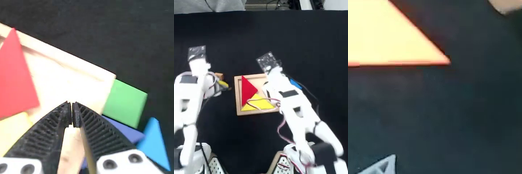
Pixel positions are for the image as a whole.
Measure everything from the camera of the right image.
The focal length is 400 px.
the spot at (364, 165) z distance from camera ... 16.3 cm
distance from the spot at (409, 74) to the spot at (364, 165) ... 4.2 cm
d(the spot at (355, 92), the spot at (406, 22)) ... 3.4 cm
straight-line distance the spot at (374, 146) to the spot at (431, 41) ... 4.8 cm
